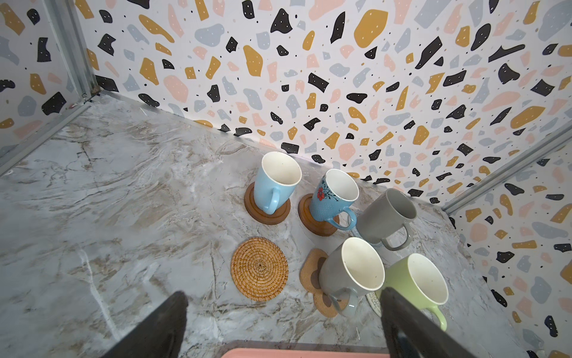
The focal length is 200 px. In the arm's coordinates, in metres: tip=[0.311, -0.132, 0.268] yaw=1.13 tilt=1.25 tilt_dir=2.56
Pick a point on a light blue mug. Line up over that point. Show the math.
Light blue mug: pixel (275, 188)
Going straight down, the gripper lands at: (210, 357)
Gap right in the picture ≈ 0.049 m
Gap up in the picture ≈ 0.214 m
Picture right, in the arm's axes = (cos(yaw), sin(yaw)) = (cos(1.13), sin(1.13)) = (0.427, 0.904)
Picture up, in the arm's axes = (-sin(yaw), cos(yaw)) = (-0.904, 0.427)
Move = gap right × picture right + gap up × picture up = 0.049 × (0.427, 0.904) + 0.214 × (-0.904, 0.427) = (-0.173, 0.136) m
Target = tip + move = (0.311, -0.132) + (-0.173, 0.136) = (0.138, 0.004) m
Distance to move = √((-0.173)² + 0.136²) = 0.220 m
Lined up to begin with (within 0.02 m)? 0.220 ≥ 0.02, so no
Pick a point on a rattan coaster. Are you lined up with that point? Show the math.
Rattan coaster: pixel (259, 264)
Going straight down, the gripper lands at: (210, 357)
Gap right in the picture ≈ 0.057 m
Gap up in the picture ≈ 0.125 m
Picture right, in the arm's axes = (cos(yaw), sin(yaw)) = (cos(1.13), sin(1.13)) = (0.427, 0.904)
Picture up, in the arm's axes = (-sin(yaw), cos(yaw)) = (-0.904, 0.427)
Move = gap right × picture right + gap up × picture up = 0.057 × (0.427, 0.904) + 0.125 × (-0.904, 0.427) = (-0.089, 0.105) m
Target = tip + move = (0.311, -0.132) + (-0.089, 0.105) = (0.222, -0.027) m
Distance to move = √((-0.089)² + 0.105²) = 0.138 m
Lined up (within 0.02 m)? 0.138 ≥ 0.02, so no
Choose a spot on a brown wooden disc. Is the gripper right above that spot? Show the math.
Brown wooden disc: pixel (267, 221)
Going straight down, the gripper lands at: (210, 357)
Gap right in the picture ≈ 0.066 m
Gap up in the picture ≈ 0.210 m
Picture right, in the arm's axes = (cos(yaw), sin(yaw)) = (cos(1.13), sin(1.13)) = (0.427, 0.904)
Picture up, in the arm's axes = (-sin(yaw), cos(yaw)) = (-0.904, 0.427)
Move = gap right × picture right + gap up × picture up = 0.066 × (0.427, 0.904) + 0.210 × (-0.904, 0.427) = (-0.162, 0.149) m
Target = tip + move = (0.311, -0.132) + (-0.162, 0.149) = (0.149, 0.017) m
Distance to move = √((-0.162)² + 0.149²) = 0.220 m
Lined up (within 0.02 m)? 0.220 ≥ 0.02, so no
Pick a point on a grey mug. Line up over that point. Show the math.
Grey mug: pixel (392, 211)
Going straight down, the gripper lands at: (210, 357)
Gap right in the picture ≈ 0.308 m
Gap up in the picture ≈ 0.225 m
Picture right, in the arm's axes = (cos(yaw), sin(yaw)) = (cos(1.13), sin(1.13)) = (0.427, 0.904)
Picture up, in the arm's axes = (-sin(yaw), cos(yaw)) = (-0.904, 0.427)
Move = gap right × picture right + gap up × picture up = 0.308 × (0.427, 0.904) + 0.225 × (-0.904, 0.427) = (-0.072, 0.375) m
Target = tip + move = (0.311, -0.132) + (-0.072, 0.375) = (0.239, 0.243) m
Distance to move = √((-0.072)² + 0.375²) = 0.382 m
Lined up to begin with (within 0.02 m)? 0.382 ≥ 0.02, so no
